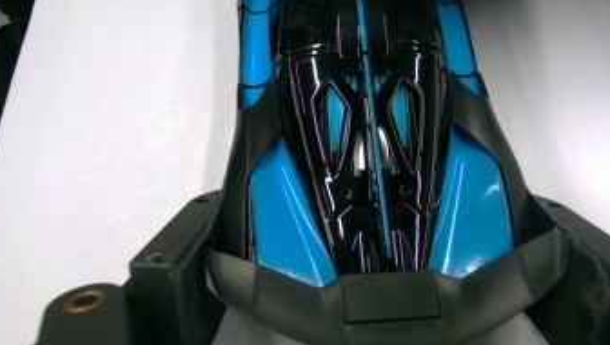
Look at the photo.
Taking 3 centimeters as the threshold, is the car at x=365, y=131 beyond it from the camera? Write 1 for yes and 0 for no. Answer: 1
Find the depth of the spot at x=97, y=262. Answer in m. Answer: About 0.107 meters.
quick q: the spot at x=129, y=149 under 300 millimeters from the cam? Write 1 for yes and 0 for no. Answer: 1
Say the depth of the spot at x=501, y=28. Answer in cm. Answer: Maybe 13.6 centimeters.
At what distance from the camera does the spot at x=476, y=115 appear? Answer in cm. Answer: It's roughly 8.3 centimeters from the lens.
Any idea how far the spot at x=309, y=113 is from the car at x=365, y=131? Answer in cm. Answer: approx 1.2 centimeters
